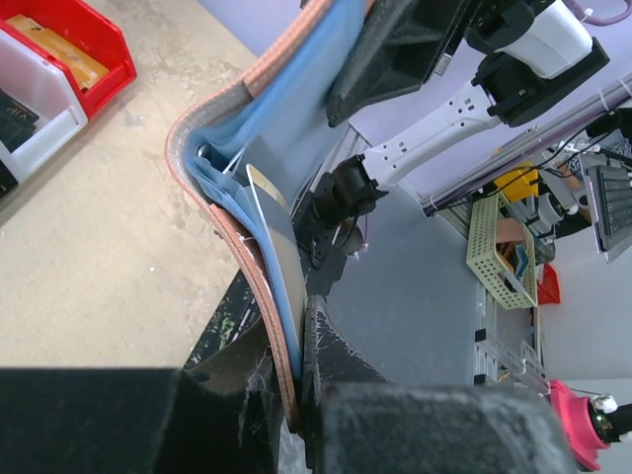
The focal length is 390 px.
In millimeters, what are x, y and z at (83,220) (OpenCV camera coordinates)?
(-283, -23, 454)

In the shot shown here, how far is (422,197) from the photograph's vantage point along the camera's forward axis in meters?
0.973

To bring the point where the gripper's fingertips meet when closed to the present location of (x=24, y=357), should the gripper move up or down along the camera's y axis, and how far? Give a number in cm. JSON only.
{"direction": "down", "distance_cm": 8.9}

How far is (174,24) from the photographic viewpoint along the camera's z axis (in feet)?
2.261

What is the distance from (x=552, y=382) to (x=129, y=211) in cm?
102.9

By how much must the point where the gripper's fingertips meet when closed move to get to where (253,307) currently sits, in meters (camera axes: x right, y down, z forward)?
(-0.089, 0.071, 0.403)

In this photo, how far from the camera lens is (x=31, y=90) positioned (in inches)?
17.44

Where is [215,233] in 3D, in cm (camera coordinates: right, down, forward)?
(-15.3, -1.0, 56.0)

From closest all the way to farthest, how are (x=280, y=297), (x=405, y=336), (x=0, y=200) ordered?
(x=280, y=297) < (x=0, y=200) < (x=405, y=336)

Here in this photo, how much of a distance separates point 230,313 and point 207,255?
8.8cm

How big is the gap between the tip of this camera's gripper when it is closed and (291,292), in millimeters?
53

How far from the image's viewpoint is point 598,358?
2590 millimetres

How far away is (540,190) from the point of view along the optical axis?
134.8cm

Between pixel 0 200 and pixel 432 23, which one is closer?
pixel 432 23

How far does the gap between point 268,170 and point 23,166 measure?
0.410 meters

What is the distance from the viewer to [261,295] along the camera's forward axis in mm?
89

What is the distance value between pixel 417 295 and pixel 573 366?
8.547ft

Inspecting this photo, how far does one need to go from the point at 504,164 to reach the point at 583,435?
643 mm

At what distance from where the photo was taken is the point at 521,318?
3.084 m

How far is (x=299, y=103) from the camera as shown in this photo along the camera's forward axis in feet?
0.370

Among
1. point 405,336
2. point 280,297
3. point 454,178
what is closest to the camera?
point 280,297

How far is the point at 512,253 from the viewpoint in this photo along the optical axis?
3.413ft

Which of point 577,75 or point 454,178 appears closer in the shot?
point 577,75

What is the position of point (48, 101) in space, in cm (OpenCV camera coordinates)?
(-32.2, -16.5, 44.9)

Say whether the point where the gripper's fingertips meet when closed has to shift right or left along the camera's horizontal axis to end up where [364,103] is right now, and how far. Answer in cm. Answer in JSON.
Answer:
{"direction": "right", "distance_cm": 2.6}

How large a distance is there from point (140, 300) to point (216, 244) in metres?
0.136

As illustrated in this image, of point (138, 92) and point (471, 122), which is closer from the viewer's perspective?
point (471, 122)
